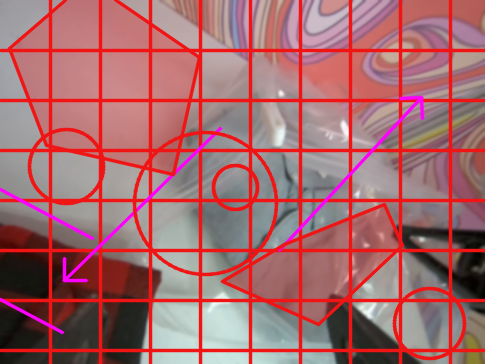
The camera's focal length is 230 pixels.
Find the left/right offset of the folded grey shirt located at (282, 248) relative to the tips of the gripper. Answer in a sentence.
The lateral move that lines the hand up with the folded grey shirt located at (282, 248) is 7.4 cm to the right.

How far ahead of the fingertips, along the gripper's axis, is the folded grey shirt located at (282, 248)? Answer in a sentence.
For the fingertips to be even with the folded grey shirt located at (282, 248), the arm must advance 13.0 cm.

